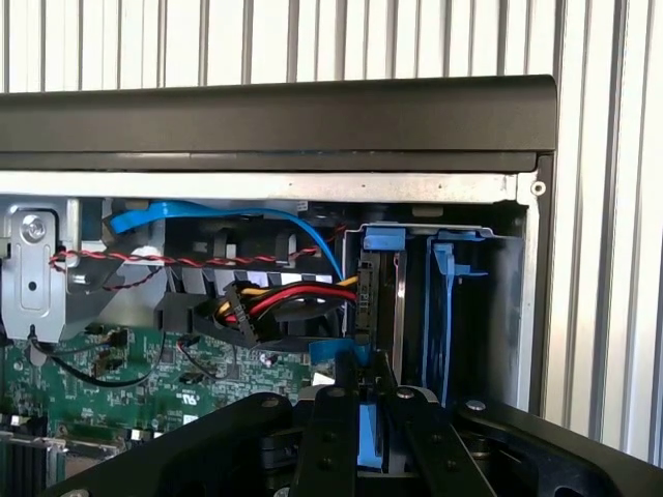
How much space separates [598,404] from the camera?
30.6 cm

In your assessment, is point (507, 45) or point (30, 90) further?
point (30, 90)

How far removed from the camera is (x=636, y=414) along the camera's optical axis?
30.1 centimetres

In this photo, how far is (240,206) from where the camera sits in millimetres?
191

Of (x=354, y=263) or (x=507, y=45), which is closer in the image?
(x=354, y=263)

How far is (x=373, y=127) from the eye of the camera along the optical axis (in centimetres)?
15.2

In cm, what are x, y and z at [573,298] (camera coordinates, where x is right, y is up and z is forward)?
(18.4, -3.5, 30.6)

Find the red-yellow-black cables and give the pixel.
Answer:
[303, 291]

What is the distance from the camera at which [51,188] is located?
0.594 ft

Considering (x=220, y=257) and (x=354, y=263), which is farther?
(x=220, y=257)

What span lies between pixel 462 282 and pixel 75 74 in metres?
0.395

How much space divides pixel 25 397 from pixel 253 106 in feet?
1.239

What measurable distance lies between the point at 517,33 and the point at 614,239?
0.563ft

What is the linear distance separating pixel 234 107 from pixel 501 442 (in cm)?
14.5

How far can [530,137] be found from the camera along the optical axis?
0.464 feet

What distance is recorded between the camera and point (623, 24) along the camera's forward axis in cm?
29.3

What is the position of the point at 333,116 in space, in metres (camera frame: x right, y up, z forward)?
(0.001, 0.052, 0.154)

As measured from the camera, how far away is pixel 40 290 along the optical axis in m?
0.265
